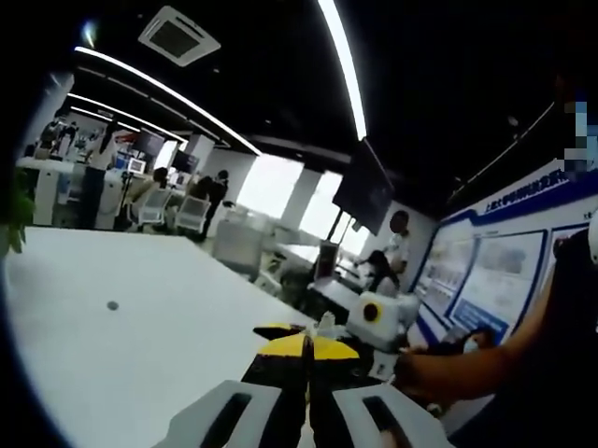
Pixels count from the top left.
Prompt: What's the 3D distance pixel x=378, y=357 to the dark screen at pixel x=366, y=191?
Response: It comes to 89.4 centimetres.

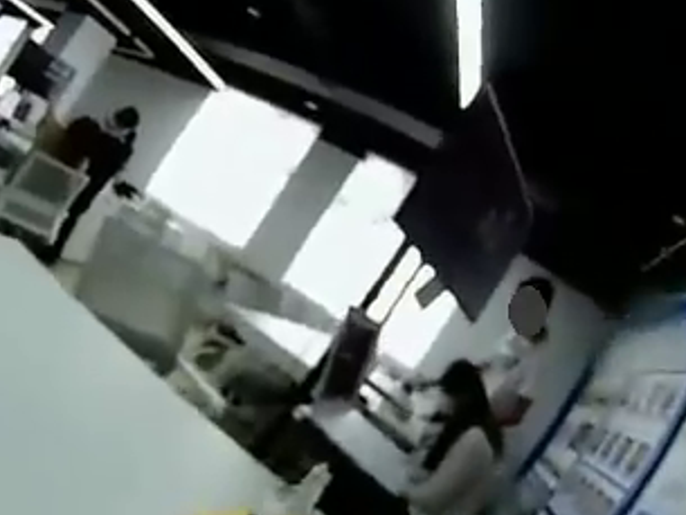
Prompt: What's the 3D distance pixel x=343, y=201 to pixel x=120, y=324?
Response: It comes to 402.2 centimetres.

